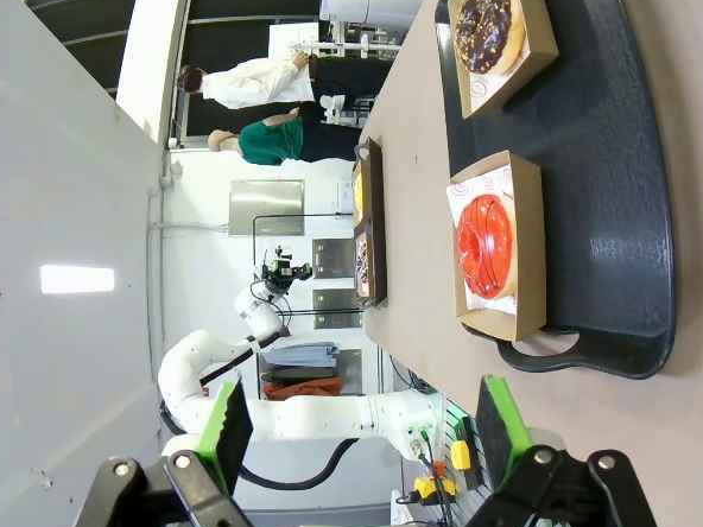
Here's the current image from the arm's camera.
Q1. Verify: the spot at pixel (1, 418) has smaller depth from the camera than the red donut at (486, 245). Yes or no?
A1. no

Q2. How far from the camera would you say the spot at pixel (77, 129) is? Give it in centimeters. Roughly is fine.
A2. roughly 245 cm

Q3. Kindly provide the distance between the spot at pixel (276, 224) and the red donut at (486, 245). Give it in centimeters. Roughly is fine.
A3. roughly 405 cm

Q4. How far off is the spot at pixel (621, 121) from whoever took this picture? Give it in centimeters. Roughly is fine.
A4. roughly 21 cm

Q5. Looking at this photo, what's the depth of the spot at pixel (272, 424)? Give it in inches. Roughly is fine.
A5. roughly 37 in

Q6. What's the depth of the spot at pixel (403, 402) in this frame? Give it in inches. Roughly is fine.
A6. roughly 40 in

